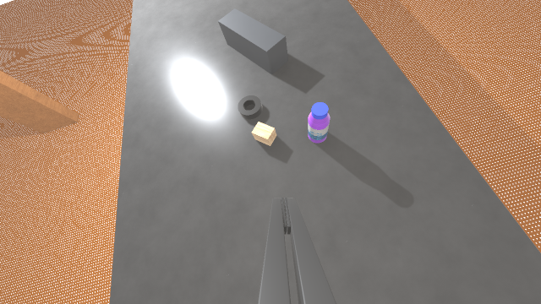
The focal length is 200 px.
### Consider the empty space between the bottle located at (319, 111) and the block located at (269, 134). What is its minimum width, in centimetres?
about 7 cm

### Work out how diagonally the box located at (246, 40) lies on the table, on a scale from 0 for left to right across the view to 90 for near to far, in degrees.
about 47 deg

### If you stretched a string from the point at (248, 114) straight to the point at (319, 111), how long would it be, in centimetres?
about 19 cm

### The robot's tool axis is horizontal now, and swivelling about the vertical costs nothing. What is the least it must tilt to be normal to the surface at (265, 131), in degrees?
about 90 deg

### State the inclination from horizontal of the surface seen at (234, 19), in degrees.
about 0 deg

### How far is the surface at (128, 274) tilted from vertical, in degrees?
about 90 deg

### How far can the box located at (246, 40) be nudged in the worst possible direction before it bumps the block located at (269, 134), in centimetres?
about 17 cm

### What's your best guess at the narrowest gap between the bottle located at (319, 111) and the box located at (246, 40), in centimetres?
about 20 cm

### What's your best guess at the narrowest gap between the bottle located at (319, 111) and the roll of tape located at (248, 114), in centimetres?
about 13 cm

